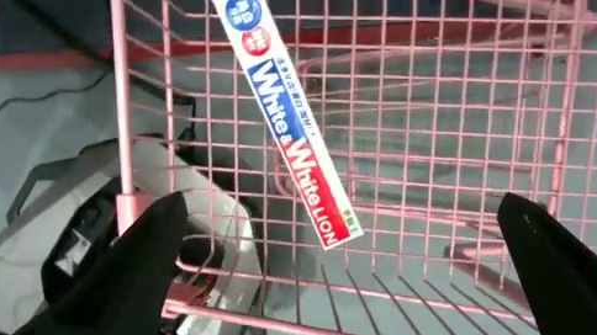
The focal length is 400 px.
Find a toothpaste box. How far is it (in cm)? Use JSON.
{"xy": [291, 123], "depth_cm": 30.3}
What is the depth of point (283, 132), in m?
0.305
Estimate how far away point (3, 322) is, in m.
0.838
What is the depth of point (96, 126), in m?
0.980
